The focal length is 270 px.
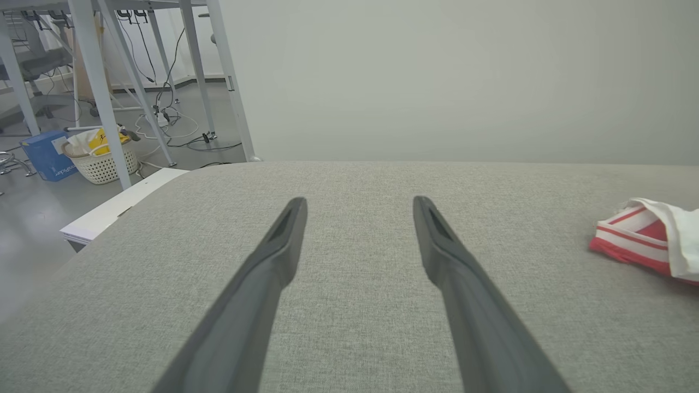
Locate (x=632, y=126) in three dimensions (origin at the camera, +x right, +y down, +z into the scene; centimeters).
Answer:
(64.1, -13.8, 57.2)

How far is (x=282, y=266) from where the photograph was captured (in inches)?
3.05

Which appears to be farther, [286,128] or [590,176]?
[286,128]

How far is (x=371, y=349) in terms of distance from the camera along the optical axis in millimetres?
187

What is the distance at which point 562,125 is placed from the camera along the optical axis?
59.1 centimetres

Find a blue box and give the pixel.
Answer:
(46, 155)

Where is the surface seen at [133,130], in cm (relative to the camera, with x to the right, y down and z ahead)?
(-142.6, -38.3, 172.0)

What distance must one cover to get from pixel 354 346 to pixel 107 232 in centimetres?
34.6

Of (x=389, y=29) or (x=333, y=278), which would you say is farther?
(x=389, y=29)

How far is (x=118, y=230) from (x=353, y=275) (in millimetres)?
309

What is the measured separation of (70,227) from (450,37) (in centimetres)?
97.7

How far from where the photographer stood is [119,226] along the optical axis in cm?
33.7

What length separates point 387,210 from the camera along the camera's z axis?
31.3cm

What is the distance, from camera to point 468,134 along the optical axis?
2.068 ft

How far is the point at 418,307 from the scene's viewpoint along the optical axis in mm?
211

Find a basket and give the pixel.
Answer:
[107,161]

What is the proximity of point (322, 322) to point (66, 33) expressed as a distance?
2.78 metres

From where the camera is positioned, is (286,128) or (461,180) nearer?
(461,180)

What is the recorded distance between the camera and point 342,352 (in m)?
0.19
